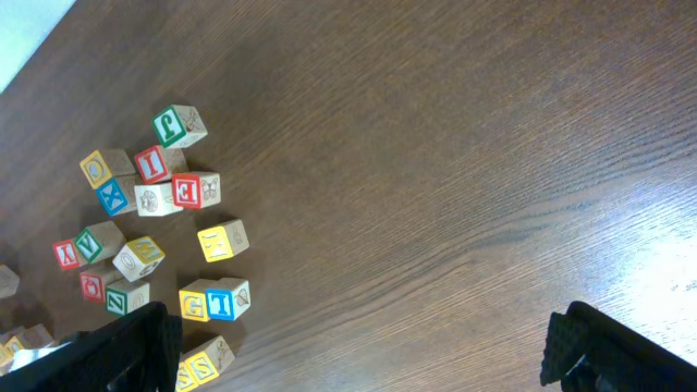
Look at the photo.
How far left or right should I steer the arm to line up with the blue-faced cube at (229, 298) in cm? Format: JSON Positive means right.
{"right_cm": -11.1}
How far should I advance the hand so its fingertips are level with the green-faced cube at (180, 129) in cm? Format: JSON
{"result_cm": 23.8}
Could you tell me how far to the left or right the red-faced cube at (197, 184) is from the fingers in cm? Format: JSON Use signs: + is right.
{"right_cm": -13.6}
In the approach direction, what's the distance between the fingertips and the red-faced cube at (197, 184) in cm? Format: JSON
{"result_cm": 22.3}
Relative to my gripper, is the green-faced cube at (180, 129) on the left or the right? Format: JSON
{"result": "left"}
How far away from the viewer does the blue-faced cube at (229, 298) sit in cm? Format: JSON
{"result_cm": 33.3}
